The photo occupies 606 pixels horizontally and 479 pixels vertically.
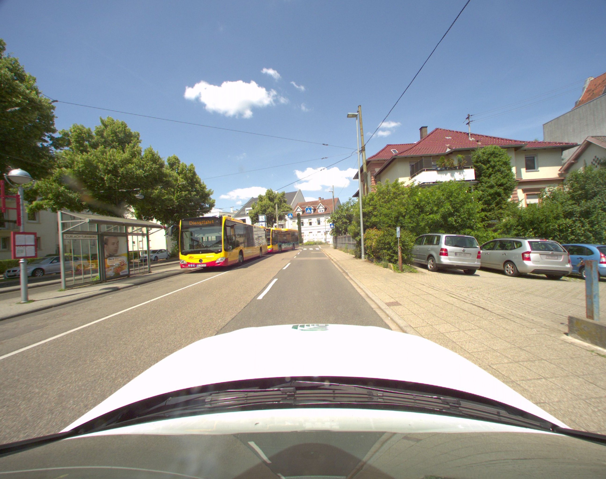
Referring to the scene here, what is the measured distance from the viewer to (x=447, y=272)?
31.4 ft

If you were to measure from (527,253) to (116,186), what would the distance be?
1137 inches

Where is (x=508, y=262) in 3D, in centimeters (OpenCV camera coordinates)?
(857, 102, 964)

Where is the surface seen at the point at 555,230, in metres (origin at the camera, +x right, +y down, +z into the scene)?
(14.19, -0.46, 12.95)

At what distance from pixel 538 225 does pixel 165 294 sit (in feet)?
61.5

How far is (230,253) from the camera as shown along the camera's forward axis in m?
12.5

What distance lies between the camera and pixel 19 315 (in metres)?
5.45

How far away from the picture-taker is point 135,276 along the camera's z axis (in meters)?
11.0

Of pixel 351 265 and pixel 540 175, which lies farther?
pixel 540 175

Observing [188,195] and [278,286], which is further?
[188,195]

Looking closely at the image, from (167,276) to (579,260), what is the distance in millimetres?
13332

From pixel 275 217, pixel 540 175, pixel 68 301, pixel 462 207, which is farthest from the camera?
pixel 275 217

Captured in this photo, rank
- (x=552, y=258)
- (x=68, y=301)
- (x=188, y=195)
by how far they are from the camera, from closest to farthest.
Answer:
1. (x=68, y=301)
2. (x=552, y=258)
3. (x=188, y=195)

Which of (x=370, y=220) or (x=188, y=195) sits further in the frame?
(x=188, y=195)

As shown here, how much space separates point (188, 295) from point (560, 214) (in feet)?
63.0

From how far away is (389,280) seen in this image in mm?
7510

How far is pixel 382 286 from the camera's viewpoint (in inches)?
271

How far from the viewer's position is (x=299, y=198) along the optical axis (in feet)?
242

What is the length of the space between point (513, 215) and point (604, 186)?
240 inches

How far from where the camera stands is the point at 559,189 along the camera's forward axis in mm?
15217

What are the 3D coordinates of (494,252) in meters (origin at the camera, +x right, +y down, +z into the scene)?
(8.67, 0.66, 10.52)

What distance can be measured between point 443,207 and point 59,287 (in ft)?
60.2

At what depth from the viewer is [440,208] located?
12.6m
